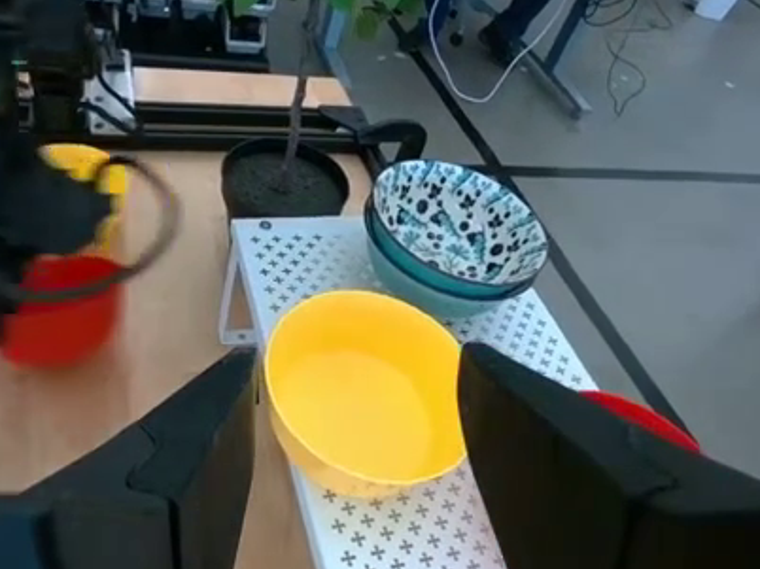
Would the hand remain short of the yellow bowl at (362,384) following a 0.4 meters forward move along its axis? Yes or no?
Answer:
No.
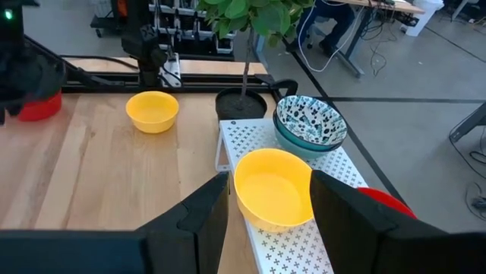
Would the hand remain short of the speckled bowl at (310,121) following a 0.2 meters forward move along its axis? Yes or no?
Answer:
Yes.
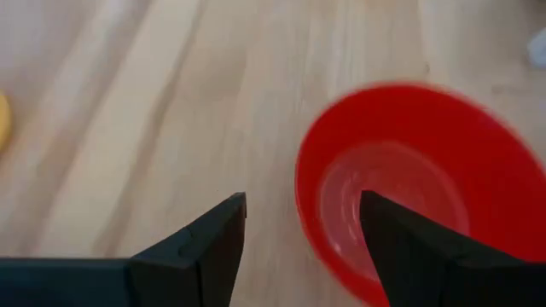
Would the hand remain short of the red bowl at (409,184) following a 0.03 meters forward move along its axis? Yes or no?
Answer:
Yes.
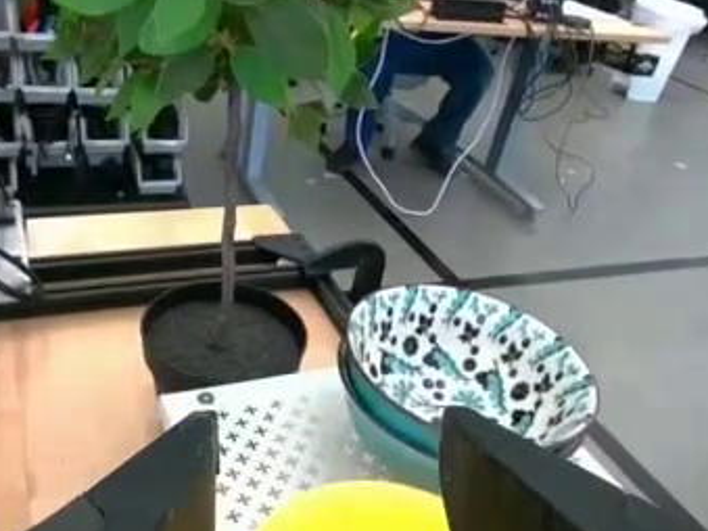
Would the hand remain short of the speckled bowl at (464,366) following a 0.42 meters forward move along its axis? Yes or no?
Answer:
No.
